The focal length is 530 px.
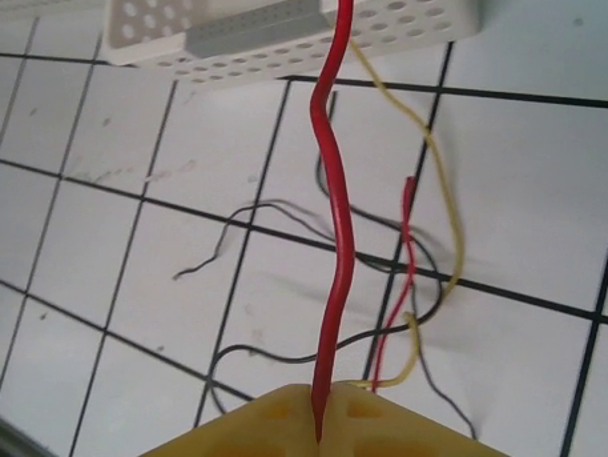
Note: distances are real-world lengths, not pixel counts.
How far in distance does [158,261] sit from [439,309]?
19.8 centimetres

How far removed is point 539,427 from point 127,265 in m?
0.284

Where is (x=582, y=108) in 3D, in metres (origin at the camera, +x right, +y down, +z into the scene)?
(0.136, -0.059, 0.253)

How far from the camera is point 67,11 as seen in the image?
463 mm

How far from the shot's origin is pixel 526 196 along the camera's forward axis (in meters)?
0.260

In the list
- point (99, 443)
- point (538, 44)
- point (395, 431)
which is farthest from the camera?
point (99, 443)

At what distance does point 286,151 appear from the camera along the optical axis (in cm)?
33.2

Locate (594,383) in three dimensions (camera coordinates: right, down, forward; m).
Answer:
(0.131, 0.069, 0.235)

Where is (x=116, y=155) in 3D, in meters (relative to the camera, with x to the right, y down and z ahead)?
(-0.145, -0.057, 0.407)

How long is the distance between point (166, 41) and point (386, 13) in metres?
0.117

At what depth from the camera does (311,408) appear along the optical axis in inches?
3.17

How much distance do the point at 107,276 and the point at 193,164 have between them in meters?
0.108

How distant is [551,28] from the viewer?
26.6 cm

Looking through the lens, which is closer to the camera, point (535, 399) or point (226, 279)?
point (535, 399)

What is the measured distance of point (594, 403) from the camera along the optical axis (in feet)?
0.766

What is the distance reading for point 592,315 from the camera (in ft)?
0.783

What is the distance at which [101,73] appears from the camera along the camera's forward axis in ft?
1.414

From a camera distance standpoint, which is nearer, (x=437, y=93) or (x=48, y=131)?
(x=437, y=93)

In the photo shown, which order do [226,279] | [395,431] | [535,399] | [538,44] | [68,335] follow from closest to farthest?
[395,431]
[535,399]
[538,44]
[226,279]
[68,335]

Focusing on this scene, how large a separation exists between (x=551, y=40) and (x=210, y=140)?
21.8 centimetres

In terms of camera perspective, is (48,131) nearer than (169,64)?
No

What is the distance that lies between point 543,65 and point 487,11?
0.046 meters

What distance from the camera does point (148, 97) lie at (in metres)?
0.400
